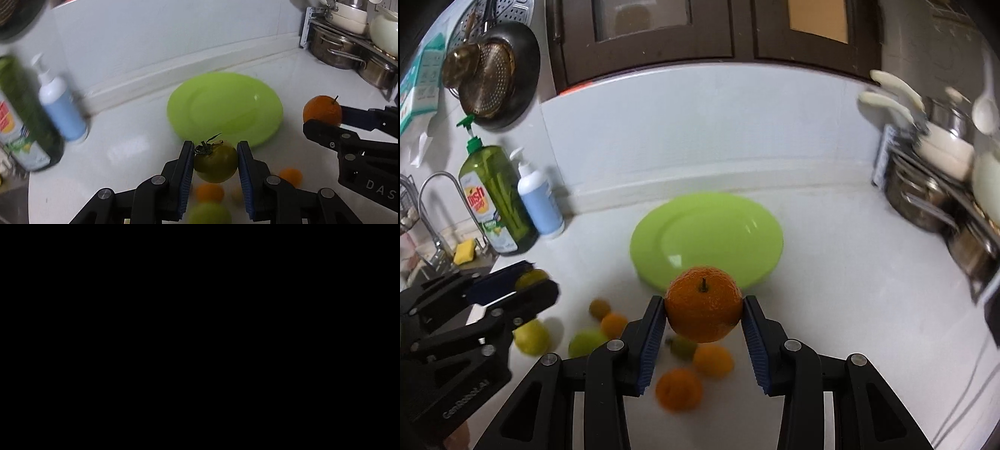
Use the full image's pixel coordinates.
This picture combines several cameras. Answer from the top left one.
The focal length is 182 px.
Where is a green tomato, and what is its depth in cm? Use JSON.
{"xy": [216, 163], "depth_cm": 10.3}
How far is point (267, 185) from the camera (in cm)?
7.0
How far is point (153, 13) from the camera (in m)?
0.329
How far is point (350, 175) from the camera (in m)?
0.074
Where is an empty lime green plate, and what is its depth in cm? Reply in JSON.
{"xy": [225, 108], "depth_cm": 36.4}
